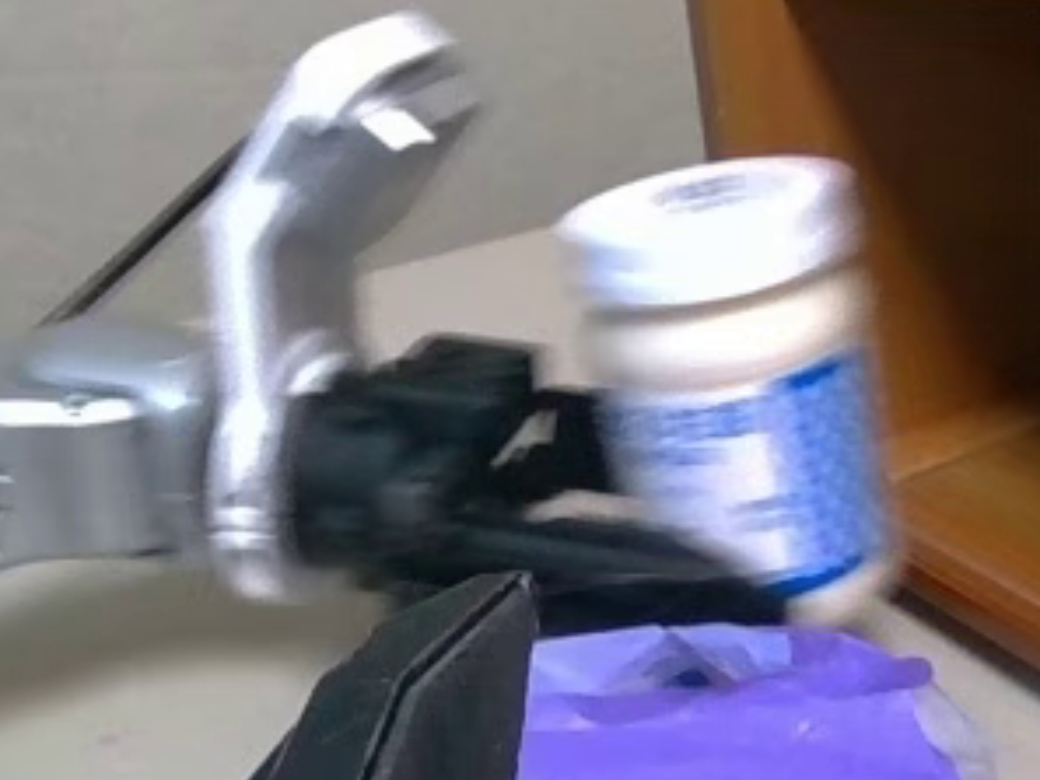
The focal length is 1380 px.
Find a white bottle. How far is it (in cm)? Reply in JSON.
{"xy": [719, 281], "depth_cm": 25.7}
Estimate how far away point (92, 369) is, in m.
0.301
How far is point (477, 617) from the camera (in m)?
0.101
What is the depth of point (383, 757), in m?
0.081
